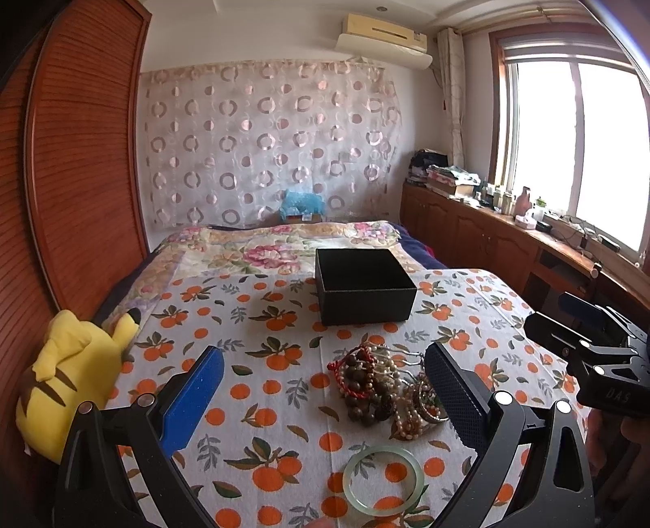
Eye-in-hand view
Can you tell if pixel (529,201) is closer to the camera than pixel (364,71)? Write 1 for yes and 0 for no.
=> 1
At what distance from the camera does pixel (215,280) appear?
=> Looks like 0.42 meters.
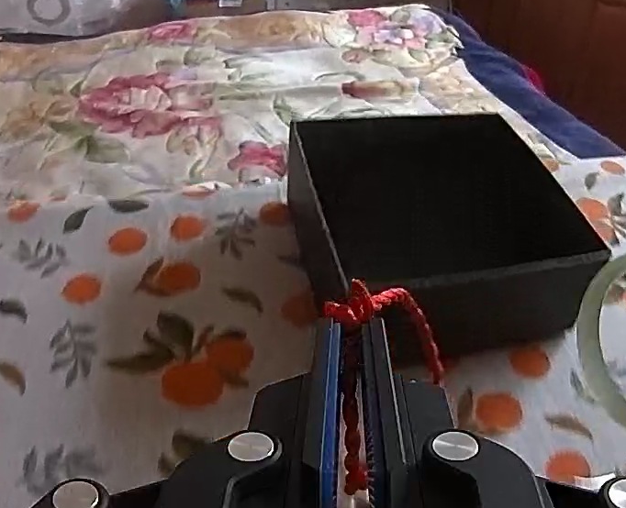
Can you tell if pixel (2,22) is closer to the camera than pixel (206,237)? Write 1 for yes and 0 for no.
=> 0
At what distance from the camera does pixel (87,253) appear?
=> Looks like 0.30 meters.
